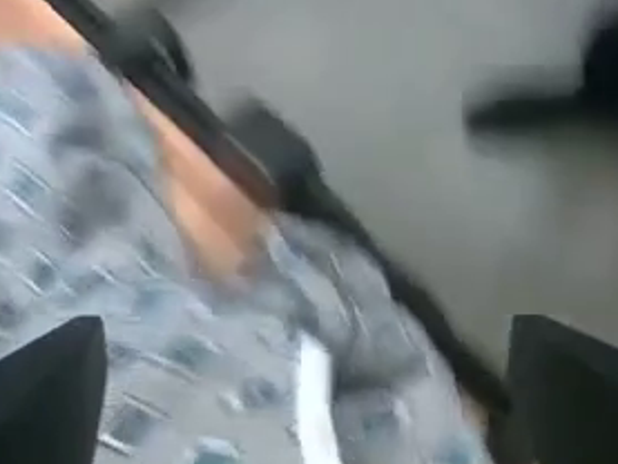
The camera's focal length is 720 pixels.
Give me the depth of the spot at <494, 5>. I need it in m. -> 1.53 metres
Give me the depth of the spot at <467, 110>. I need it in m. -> 1.42 metres
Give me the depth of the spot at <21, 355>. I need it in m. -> 0.09 metres
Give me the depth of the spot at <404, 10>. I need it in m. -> 1.54 metres
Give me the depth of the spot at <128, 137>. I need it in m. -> 0.40 metres
